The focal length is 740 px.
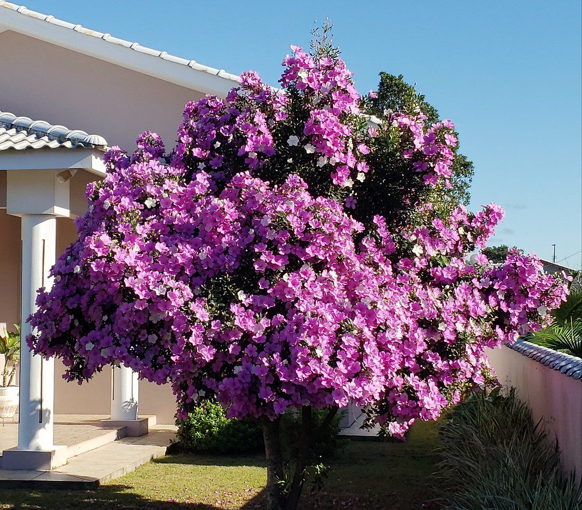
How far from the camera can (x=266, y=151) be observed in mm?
6000

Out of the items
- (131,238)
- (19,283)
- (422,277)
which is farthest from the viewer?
(19,283)

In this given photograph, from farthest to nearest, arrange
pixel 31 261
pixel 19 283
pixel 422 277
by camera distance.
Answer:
pixel 19 283
pixel 31 261
pixel 422 277

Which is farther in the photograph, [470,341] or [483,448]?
[483,448]

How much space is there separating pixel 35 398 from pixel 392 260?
467 cm

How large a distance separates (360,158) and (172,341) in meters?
2.16

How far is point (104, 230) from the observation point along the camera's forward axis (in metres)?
5.52

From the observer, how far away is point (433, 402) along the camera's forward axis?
5.39 metres

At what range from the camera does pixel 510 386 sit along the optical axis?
10.1 m

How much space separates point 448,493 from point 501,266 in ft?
8.17

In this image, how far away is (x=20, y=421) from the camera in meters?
8.50

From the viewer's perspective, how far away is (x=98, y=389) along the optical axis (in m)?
12.1

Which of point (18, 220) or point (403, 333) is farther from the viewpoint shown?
point (18, 220)

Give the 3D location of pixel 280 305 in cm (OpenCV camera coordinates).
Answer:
(-8, 37, 536)

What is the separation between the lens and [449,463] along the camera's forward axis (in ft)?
26.0

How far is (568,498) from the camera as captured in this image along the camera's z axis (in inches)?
209

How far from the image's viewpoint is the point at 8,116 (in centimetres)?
1052

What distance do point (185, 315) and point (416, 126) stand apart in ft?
8.12

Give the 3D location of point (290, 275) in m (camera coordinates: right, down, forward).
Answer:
(0.00, 0.14, 5.21)

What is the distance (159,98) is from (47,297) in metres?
6.72

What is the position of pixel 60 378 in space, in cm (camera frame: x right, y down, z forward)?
(-380, 204, 1221)

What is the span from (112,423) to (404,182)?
21.7 feet

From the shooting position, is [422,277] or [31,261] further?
[31,261]
